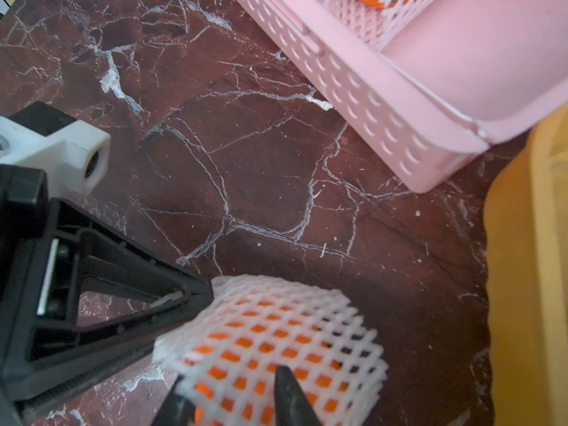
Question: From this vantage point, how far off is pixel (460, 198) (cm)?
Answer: About 18.9 cm.

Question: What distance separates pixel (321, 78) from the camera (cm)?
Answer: 19.8 cm from the camera.

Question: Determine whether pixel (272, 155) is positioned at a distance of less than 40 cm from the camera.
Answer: yes

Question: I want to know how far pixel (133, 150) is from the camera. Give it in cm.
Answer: Close to 22.7 cm.

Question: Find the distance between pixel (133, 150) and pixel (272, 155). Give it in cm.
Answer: roughly 12.1 cm

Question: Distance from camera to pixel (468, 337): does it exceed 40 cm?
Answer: no

